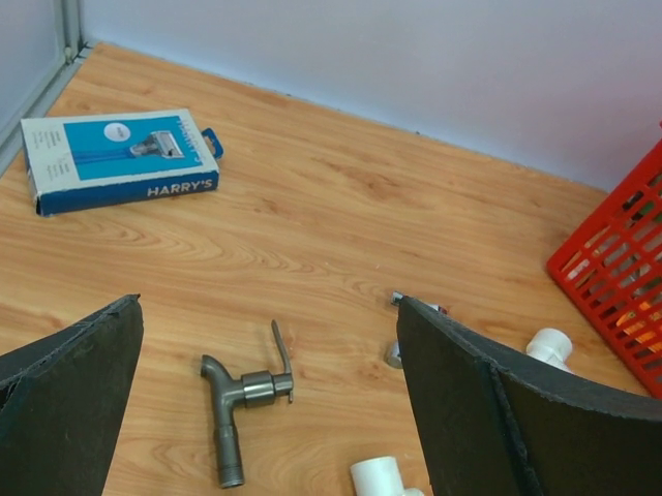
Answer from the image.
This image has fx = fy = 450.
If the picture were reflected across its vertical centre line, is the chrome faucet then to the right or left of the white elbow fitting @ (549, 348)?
Right
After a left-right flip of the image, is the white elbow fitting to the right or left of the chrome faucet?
Left
